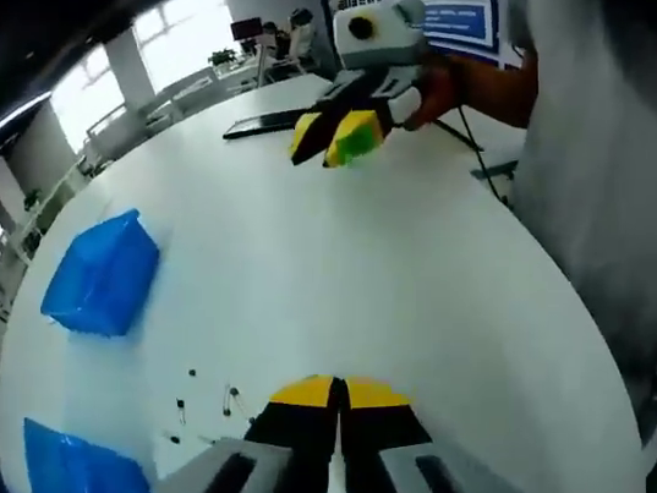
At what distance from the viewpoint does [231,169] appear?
32.5 cm

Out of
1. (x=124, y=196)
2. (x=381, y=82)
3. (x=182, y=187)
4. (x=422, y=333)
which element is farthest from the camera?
(x=124, y=196)

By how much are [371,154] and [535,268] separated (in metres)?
0.208

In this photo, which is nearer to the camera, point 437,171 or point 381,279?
point 381,279

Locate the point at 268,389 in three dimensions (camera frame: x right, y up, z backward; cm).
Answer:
(-3.6, -8.4, -13.2)

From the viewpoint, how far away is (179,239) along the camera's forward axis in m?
0.246

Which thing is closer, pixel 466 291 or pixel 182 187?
pixel 466 291

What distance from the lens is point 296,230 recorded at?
216 millimetres

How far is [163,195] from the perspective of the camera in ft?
1.095

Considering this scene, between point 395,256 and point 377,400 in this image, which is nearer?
point 377,400

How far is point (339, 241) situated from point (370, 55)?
169 mm

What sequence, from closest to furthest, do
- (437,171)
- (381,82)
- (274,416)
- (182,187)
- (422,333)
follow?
1. (274,416)
2. (422,333)
3. (381,82)
4. (437,171)
5. (182,187)

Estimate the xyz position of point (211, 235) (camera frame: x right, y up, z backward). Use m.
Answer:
(-0.116, 0.012, -0.236)

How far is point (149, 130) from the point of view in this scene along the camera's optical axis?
1492 millimetres

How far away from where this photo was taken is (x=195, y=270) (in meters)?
0.208

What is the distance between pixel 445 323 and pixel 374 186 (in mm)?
145

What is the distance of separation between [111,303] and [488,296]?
29.7cm

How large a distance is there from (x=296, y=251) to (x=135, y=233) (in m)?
0.169

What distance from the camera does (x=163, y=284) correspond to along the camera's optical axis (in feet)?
0.676

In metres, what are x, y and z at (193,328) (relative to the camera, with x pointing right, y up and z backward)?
(-0.102, -0.061, -0.169)

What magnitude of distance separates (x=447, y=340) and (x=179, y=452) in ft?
0.612

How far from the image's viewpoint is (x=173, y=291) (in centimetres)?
19.8

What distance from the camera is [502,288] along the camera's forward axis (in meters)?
0.146
